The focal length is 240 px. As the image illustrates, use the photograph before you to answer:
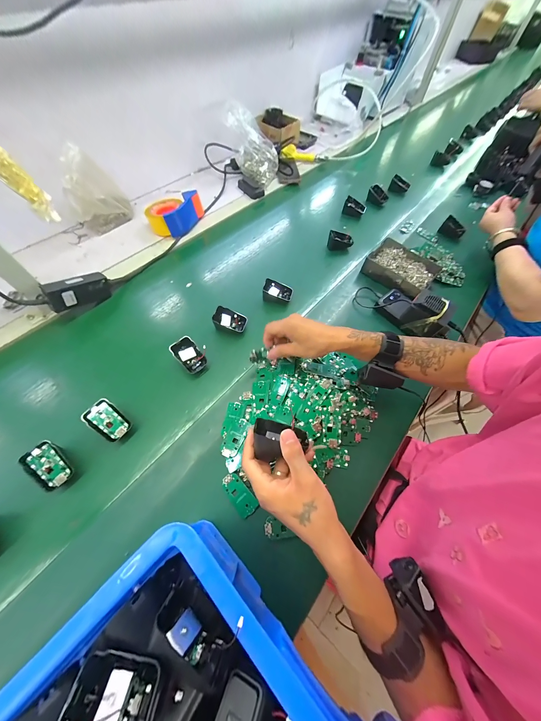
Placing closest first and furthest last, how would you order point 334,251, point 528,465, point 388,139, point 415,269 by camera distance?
point 528,465 < point 415,269 < point 334,251 < point 388,139

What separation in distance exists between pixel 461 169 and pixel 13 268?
1.457 metres

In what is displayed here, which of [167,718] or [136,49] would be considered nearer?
[167,718]

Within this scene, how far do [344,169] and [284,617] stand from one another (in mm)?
1307

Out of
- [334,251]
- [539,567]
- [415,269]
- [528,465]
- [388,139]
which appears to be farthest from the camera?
[388,139]

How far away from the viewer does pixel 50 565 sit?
31.8 centimetres

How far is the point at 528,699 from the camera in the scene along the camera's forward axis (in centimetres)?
16.0

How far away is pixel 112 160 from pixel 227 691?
4.463ft

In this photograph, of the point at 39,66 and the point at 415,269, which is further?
the point at 39,66

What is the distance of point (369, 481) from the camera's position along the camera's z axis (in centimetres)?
48.6

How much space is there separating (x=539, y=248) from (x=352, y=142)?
90.2 cm

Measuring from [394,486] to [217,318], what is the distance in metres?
0.472

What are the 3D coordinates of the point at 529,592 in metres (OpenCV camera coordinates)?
(0.186, 0.166, 0.171)

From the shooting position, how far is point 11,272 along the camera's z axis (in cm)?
43.5

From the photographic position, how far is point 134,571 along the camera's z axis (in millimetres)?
206

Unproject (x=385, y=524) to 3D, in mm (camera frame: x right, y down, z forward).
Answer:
(184, 262, 382)

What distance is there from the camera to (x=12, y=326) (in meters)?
0.499

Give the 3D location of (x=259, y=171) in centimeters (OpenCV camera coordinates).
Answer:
(-3.9, -63.8, 80.7)

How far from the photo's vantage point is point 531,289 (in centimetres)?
54.3

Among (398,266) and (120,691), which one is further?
(398,266)

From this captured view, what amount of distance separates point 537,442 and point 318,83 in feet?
5.141

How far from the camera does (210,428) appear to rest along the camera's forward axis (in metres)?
0.411

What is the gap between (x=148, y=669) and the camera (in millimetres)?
183
